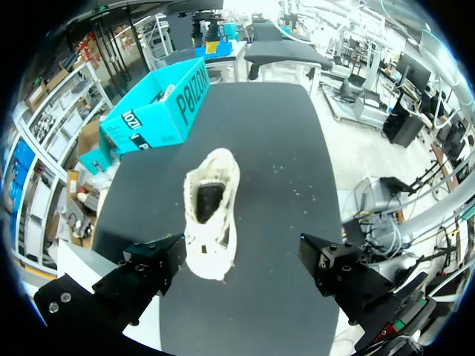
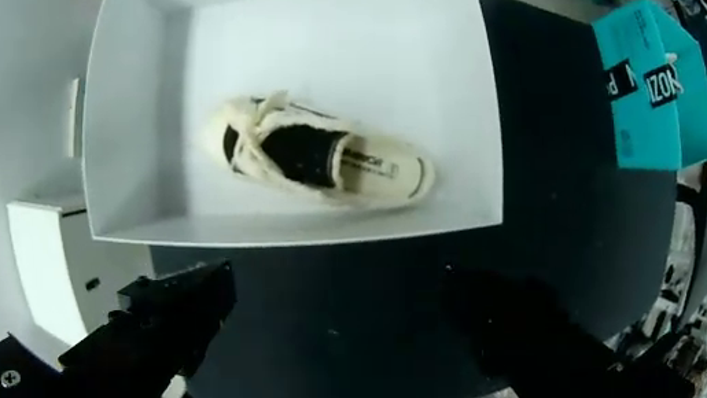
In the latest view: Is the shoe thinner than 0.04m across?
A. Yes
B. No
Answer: B. No
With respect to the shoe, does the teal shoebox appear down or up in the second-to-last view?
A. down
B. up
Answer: B. up
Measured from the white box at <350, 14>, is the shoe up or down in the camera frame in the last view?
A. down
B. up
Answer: A. down
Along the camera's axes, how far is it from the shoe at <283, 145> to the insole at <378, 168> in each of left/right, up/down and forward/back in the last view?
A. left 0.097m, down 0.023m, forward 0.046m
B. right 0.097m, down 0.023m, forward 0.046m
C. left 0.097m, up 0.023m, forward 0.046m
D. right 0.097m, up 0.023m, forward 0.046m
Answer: B. right 0.097m, down 0.023m, forward 0.046m
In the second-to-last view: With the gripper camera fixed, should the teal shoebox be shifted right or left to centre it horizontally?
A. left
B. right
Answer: B. right
